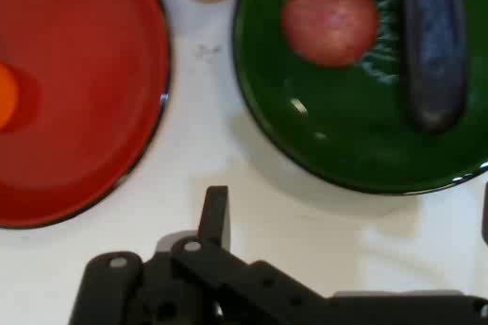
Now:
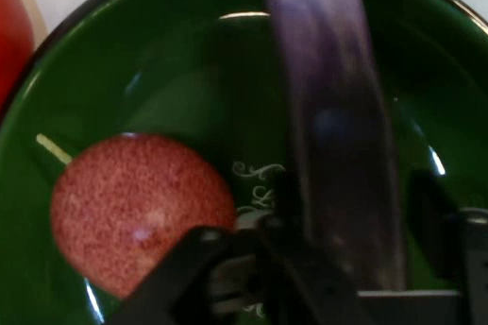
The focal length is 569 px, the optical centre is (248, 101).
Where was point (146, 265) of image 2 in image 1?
[339, 29]
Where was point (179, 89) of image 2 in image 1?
out of view
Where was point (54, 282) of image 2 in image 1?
[270, 77]
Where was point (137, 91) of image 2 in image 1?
out of view
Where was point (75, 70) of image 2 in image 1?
out of view
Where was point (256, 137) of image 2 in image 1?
out of view
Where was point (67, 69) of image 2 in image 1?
out of view
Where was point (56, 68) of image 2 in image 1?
out of view
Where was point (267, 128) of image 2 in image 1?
out of view
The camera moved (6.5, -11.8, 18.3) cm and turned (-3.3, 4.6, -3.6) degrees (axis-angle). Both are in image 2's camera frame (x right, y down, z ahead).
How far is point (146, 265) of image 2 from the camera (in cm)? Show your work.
In image 1: (339, 29)
Lens distortion: small
Without the rotation = (339, 29) rotated by (3.3, -4.6, 3.6) degrees = (299, 1)
Parallax in y = 1 - 265 = -264 px
Pixels from centre = 1 - 101 = -100 px
Depth = (focal length × move down - pixels from centre × move ahead) / parallax = (569 × (-11.8) - (-100) × 18.3) / (-264) = (-6714.2 - (-1830)) / (-264) = -4884.2 / (-264) = 18.5 cm
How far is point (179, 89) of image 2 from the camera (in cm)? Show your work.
In image 1: out of view, so can't triangulate
Estimated depth ≈ 24.0 cm
